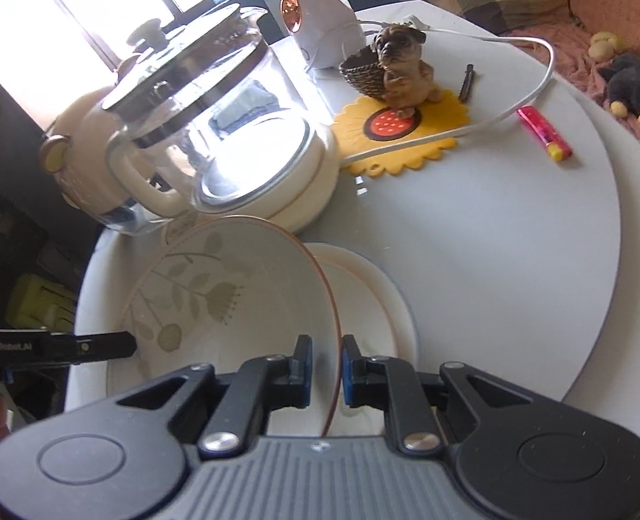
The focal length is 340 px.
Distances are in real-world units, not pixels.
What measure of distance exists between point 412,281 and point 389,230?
2.25 inches

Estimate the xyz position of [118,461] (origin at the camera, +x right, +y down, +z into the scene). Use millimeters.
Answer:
(-36, 35, 45)

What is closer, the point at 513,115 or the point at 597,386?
the point at 597,386

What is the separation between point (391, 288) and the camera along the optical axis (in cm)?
22.1

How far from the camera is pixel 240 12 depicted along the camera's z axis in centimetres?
22.1

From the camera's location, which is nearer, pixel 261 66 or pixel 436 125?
pixel 261 66

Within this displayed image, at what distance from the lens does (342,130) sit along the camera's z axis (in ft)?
1.335

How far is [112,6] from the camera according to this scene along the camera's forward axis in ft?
3.570

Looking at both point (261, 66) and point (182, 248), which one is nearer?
point (182, 248)

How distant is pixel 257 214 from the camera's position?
0.313 meters

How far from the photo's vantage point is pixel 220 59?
0.215m

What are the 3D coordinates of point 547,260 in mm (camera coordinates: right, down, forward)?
(172, 0, 217)

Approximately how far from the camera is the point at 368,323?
20.4cm

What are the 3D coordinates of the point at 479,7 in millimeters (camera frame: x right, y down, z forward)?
(659, -1053, 1019)

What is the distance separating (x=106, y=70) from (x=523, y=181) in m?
1.841

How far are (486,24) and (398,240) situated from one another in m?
1.378

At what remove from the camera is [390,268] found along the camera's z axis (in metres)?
0.275

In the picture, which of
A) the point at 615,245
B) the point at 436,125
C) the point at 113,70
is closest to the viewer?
the point at 615,245

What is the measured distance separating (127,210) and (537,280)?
1.682 feet

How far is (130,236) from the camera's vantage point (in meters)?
0.513

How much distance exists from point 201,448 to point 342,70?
0.430 m

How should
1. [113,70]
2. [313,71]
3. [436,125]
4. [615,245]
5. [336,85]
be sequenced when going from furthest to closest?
[113,70] → [313,71] → [336,85] → [436,125] → [615,245]
